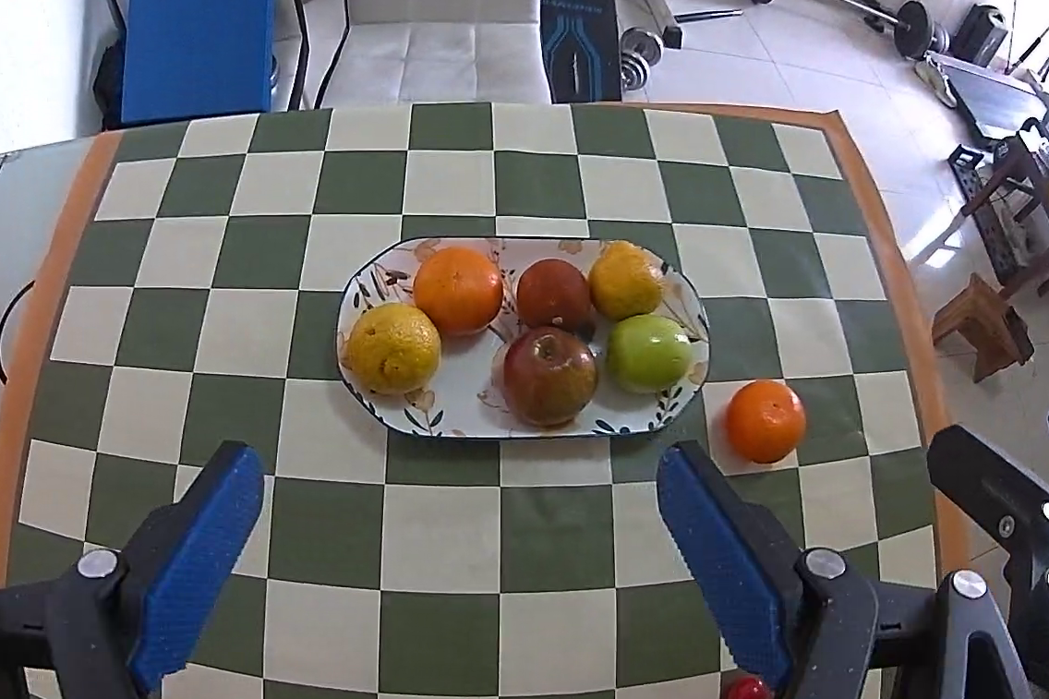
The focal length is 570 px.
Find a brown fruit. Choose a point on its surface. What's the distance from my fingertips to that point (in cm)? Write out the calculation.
Where the fingertips would meet: at (456, 436), depth: about 13.1 cm
Brown fruit: at (551, 289), depth: about 38.0 cm
Forward = object depth - fingertip depth = 38.0 - 13.1 = 24.9 cm
Right of the fingertips: about 6.4 cm
Down from the fingertips: about -3.5 cm
Distance = sqrt(forward^2 + right^2 + down^2) = sqrt(24.9^2 + 6.4^2 + (-3.5)^2) = 25.9 cm
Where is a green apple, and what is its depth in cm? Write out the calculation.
Pixel: (648, 352)
Edges: (650, 314), (650, 392)
Size in pixels = 392 - 314 = 78 px
Actual size: about 5.3 cm
Distance from the camera = focal length * actual size / size in pixels = 570 * 5.3 / 78 = 38.7 cm
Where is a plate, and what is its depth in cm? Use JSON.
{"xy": [459, 402], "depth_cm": 39.1}
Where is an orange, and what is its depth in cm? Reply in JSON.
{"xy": [766, 414], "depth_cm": 34.7}
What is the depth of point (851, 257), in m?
0.46
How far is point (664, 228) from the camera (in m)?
0.47
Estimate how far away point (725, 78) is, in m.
1.66
